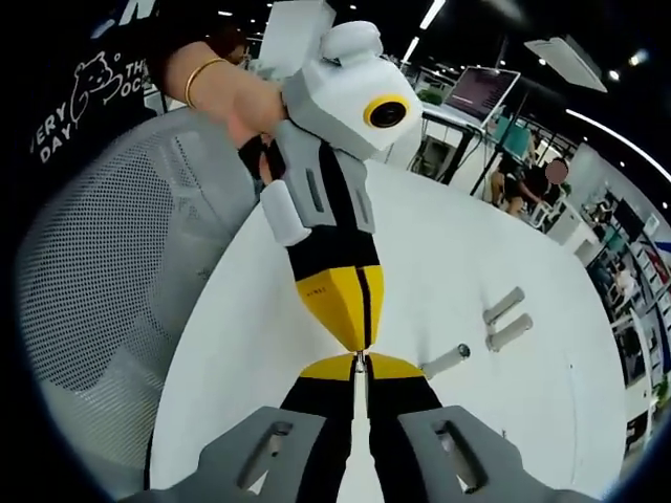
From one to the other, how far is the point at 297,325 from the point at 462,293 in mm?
219

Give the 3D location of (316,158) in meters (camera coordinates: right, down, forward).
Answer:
(-0.019, -0.055, 0.116)

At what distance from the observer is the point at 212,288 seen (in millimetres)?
198

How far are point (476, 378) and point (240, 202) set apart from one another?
38.0 cm

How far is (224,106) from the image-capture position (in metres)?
0.120

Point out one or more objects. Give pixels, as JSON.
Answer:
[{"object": "cotter pin", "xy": [360, 362]}]

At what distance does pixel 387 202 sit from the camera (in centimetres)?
38.2

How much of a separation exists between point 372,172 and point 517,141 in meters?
1.566

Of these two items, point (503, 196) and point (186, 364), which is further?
point (503, 196)

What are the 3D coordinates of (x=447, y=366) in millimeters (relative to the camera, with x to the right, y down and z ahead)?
(81, 90, 157)

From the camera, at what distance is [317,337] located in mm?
194

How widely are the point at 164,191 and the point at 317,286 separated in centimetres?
22.8

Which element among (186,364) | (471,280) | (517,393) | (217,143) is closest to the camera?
(186,364)

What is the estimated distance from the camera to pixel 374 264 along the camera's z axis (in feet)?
0.444

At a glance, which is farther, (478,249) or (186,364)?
(478,249)

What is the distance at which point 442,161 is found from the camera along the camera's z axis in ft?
6.663

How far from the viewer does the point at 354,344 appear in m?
0.110

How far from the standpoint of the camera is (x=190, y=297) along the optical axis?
0.795 feet
